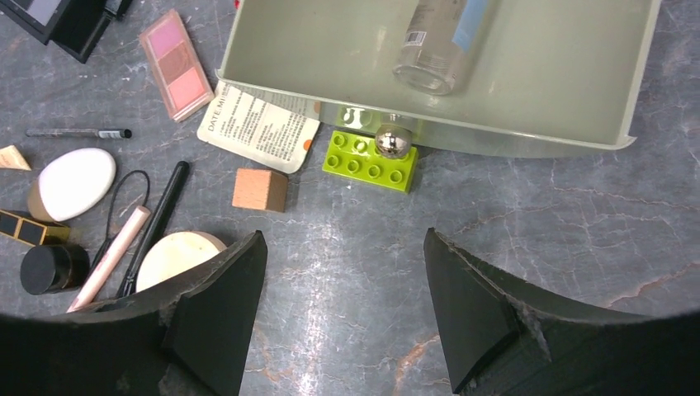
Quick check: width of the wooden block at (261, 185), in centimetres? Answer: ~3.9 cm
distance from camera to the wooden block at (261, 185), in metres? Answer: ~0.265 m
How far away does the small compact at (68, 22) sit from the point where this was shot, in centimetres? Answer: ~35.4 cm
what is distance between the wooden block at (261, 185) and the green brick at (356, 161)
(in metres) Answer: ~0.073 m
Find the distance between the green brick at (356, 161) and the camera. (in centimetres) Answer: ~25.3 cm
